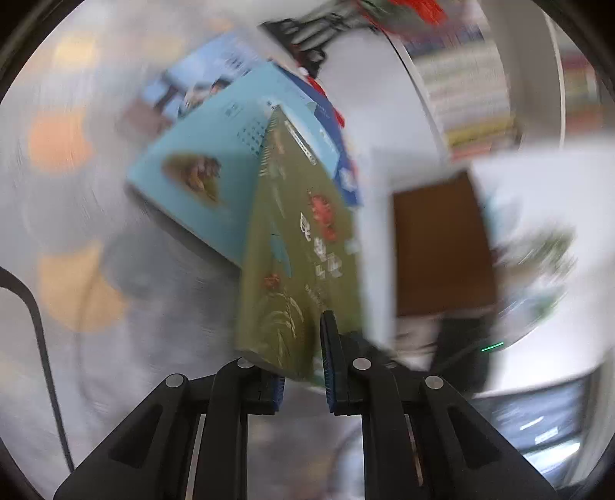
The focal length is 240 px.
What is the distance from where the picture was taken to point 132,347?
0.380 feet

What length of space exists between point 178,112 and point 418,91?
18.25 inches

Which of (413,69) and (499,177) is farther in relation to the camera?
(499,177)

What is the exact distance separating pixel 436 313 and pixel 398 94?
1.567 ft

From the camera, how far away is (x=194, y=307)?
15.9 centimetres

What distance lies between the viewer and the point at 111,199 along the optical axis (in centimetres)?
11.7

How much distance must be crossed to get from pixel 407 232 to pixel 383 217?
112mm

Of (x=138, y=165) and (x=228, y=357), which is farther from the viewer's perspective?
(x=228, y=357)

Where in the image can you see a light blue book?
(200, 185)

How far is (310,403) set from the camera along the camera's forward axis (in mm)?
235

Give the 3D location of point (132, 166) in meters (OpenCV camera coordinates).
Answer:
(-0.125, -0.065, 0.129)

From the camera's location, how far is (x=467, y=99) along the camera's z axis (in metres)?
0.364

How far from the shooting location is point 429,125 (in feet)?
1.428

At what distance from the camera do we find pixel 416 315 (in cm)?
48.1

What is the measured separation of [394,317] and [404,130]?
44.6 cm

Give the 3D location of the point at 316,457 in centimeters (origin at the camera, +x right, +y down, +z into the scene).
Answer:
(1.6, 26.0, 22.5)

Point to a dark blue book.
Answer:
(346, 169)

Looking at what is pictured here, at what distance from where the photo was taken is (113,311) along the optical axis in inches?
4.37

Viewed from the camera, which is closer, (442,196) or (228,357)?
(228,357)
